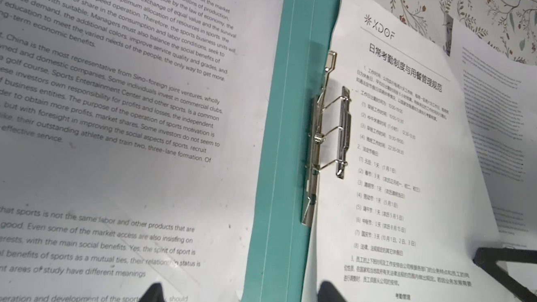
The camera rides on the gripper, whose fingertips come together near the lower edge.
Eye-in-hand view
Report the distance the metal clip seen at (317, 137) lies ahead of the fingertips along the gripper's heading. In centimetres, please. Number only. 13.3
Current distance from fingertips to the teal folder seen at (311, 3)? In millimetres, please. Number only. 232
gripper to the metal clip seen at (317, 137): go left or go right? right
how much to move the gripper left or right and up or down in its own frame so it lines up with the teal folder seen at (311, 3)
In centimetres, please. 6.6 to the right; 8.2 up
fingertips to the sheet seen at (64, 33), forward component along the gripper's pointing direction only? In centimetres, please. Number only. 10.6
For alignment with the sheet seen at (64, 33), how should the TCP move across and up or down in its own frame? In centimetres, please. 9.9 to the left; 6.9 up
